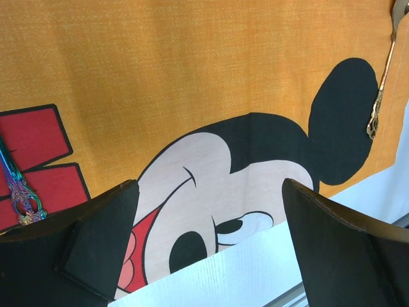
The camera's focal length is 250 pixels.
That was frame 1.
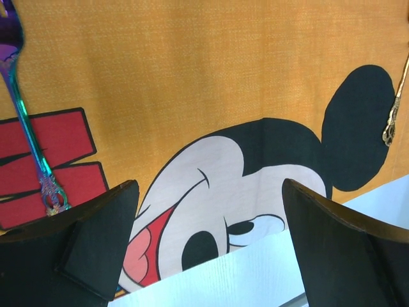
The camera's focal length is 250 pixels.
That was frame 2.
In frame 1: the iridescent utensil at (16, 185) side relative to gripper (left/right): Left.
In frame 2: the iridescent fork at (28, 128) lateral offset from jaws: 11.3 cm left.
